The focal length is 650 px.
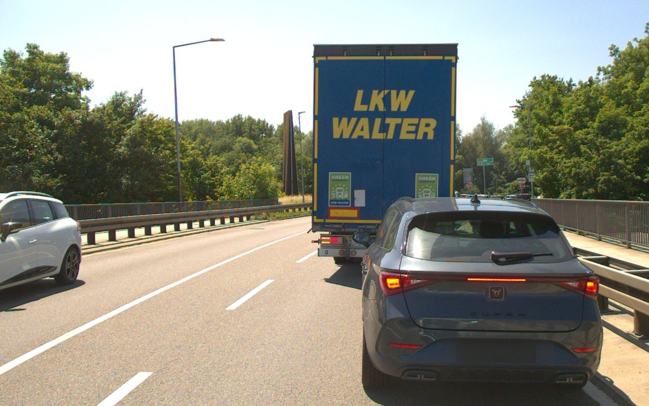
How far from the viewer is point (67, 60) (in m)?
35.2

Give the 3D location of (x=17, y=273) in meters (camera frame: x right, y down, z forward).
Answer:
(-4.24, 0.92, 9.19)

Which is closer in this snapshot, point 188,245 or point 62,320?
point 62,320

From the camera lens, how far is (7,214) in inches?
364

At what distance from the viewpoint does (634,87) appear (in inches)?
1967

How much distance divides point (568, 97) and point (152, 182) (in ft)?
130

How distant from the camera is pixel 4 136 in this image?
2809cm

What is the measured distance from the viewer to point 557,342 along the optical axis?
4.07m

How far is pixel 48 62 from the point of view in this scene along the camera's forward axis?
1353 inches

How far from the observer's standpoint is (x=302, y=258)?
599 inches

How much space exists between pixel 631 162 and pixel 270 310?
40.5 m

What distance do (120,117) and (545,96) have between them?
44101 millimetres

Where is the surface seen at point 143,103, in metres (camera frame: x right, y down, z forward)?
(-9.89, -5.18, 35.93)

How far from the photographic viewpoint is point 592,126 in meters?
47.3

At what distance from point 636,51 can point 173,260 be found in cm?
6021

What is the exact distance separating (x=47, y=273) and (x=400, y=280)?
7.41 meters

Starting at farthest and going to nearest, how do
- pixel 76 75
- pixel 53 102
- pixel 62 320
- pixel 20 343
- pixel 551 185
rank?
1. pixel 551 185
2. pixel 76 75
3. pixel 53 102
4. pixel 62 320
5. pixel 20 343

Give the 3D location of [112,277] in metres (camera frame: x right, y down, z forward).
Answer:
(-3.81, 1.27, 11.89)

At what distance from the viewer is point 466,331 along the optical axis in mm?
4070

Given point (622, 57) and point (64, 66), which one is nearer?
point (64, 66)

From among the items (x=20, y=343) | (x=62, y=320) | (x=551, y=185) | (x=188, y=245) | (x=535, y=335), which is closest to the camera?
(x=535, y=335)

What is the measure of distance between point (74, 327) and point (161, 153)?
26.9 m

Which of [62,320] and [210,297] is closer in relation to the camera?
[62,320]
